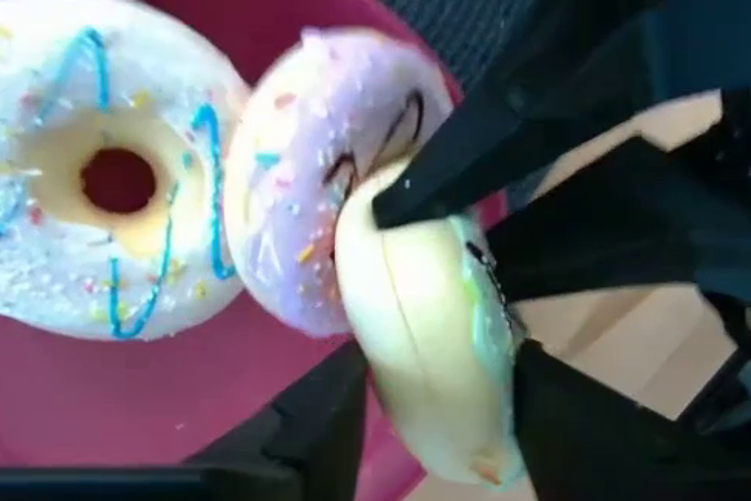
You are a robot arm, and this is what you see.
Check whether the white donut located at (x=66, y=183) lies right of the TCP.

No.

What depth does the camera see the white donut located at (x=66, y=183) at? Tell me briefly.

The depth of the white donut located at (x=66, y=183) is 0.114 m.

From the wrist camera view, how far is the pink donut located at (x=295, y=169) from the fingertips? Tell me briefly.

From the end effector fingertips to the pink donut located at (x=295, y=169) it is 0.053 m.

